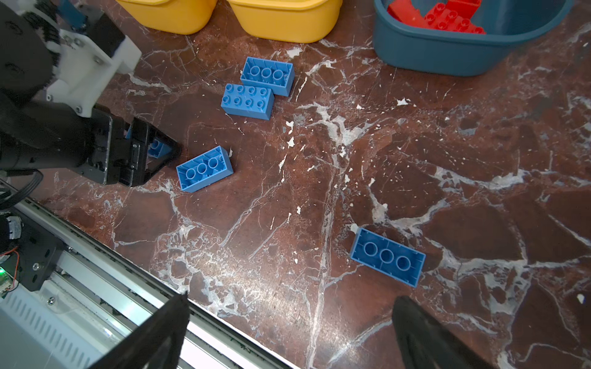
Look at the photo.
**Does steering the gripper right carry it toward the blue lego near 271,74? Answer in JSON.**
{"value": false}

**The blue lego near 271,74 doesn't move. Which way, right or left, does the blue rectangular plastic brick near 376,251 need to travel in the image to reach it? Answer in JSON.**
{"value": "left"}

**Which direction in the image, down or up, should the blue lego near 271,74 be moved toward the blue rectangular plastic brick near 376,251? Answer in JSON.**
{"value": "down"}

**Will the fingertips stop short of the blue rectangular plastic brick near 376,251 if the gripper is pushed forward 200 millimetres? Answer in JSON.**
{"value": false}

**Starting from the yellow rounded plastic tub near 292,21, which way in the image do you go to reach the blue rectangular plastic brick near 376,251: up or down? Answer in JSON.**
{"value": "down"}

